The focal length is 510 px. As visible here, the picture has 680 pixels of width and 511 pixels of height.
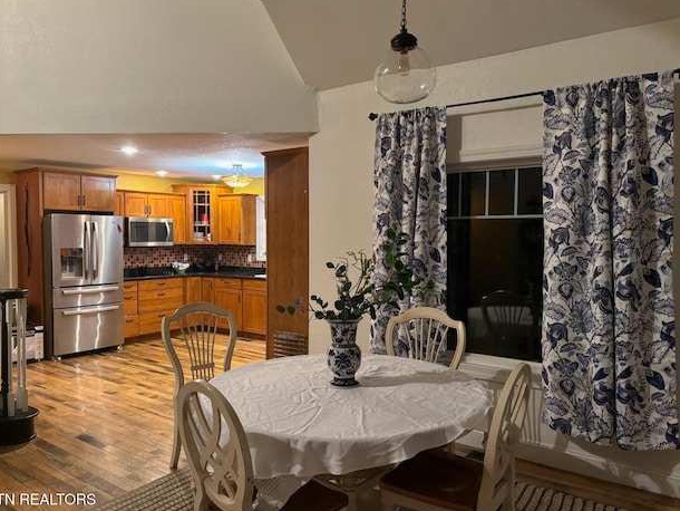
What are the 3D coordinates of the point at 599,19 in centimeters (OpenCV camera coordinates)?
(138, -126, 274)

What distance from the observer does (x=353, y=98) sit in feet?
12.5

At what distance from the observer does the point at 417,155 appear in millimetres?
3348

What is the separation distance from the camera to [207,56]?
3902 millimetres

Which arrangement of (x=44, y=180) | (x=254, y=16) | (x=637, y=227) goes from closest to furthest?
(x=637, y=227), (x=254, y=16), (x=44, y=180)

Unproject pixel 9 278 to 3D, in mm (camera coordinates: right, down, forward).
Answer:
(-3862, 267, 6011)

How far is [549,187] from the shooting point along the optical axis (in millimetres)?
2899

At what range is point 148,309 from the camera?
6.90 meters

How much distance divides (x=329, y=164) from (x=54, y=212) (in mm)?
3677

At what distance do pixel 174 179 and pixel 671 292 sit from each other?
6716mm

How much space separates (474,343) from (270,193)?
85.6 inches

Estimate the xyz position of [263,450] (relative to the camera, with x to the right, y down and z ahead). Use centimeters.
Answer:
(-26, 65, 173)

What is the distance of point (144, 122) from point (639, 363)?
364 centimetres

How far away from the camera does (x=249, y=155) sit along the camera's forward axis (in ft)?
17.6

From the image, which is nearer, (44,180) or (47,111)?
(47,111)

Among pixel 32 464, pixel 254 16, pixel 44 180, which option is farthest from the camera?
pixel 44 180

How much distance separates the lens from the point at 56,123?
3.88 m

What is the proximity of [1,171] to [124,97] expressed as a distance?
305cm

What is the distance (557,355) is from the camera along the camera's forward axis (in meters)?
2.88

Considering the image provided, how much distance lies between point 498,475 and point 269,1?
3088 millimetres

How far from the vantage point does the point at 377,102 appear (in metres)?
3.68

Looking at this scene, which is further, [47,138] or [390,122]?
[47,138]

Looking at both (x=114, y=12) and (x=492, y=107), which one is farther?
(x=114, y=12)
